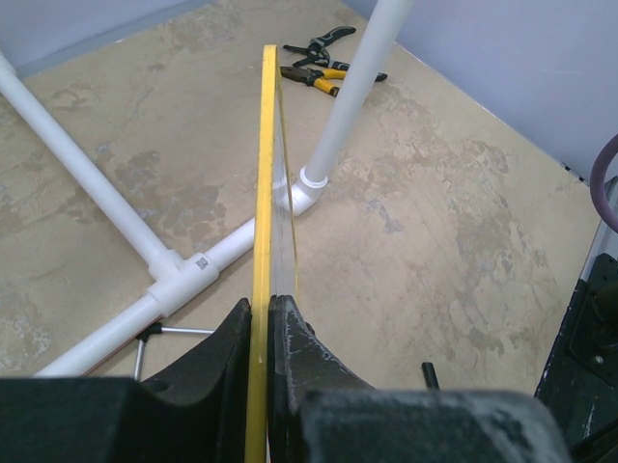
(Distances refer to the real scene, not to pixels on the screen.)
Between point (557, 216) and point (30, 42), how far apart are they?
780mm

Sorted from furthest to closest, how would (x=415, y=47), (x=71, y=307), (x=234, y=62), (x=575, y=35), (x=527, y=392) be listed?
(x=415, y=47) > (x=575, y=35) > (x=234, y=62) > (x=527, y=392) > (x=71, y=307)

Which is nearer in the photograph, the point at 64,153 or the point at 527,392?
the point at 64,153

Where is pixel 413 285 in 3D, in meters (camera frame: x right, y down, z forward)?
(0.126, 0.066, 0.506)

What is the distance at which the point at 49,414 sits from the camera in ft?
0.101

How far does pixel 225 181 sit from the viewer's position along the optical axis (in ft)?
1.638

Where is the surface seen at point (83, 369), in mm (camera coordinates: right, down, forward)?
(-191, 118, 340)

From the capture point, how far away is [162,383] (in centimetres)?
7.4

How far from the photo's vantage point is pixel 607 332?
542 mm

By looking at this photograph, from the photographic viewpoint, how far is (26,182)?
423mm

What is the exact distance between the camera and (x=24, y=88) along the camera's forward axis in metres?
0.454

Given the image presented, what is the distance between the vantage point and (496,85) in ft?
2.516

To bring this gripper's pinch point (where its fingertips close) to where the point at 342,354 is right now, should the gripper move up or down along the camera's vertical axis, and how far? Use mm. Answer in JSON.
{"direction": "down", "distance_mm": 103}

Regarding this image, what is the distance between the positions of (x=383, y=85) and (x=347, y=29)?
13.0 cm

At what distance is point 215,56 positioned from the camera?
23.87 inches

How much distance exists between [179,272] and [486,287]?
38.1cm

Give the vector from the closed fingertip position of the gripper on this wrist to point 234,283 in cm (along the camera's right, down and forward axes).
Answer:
(-6.5, 2.9, 29.1)

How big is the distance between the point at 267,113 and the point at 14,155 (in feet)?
1.312

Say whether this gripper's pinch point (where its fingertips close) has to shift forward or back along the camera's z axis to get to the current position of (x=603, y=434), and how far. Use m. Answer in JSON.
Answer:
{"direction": "forward", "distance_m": 0.060}

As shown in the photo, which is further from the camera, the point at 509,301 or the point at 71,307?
the point at 509,301

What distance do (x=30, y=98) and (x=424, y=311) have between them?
50.9cm

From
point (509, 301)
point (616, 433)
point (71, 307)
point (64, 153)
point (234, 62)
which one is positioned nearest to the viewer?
point (616, 433)

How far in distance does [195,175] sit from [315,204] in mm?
151

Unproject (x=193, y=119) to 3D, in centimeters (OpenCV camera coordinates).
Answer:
(-15.1, -14.6, 53.4)

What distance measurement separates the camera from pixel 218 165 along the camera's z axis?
50.9cm

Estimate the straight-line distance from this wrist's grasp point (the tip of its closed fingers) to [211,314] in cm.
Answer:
28.5

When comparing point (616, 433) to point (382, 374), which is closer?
point (616, 433)
